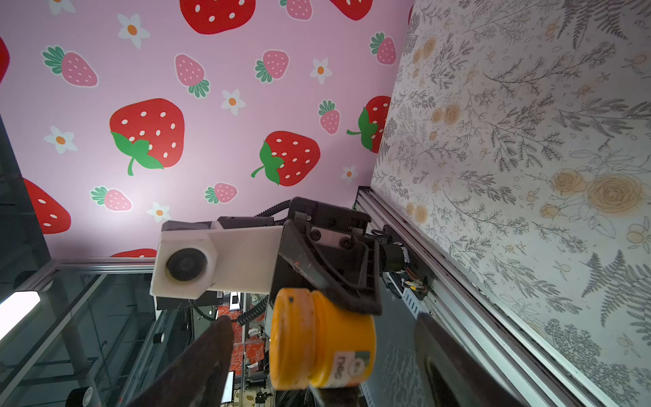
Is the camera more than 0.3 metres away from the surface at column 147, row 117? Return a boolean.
True

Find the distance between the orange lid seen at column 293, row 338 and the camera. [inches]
3.4 inches from the camera.

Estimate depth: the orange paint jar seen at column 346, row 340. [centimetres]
9.0 centimetres, roughly.

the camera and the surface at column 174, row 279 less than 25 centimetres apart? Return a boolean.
True

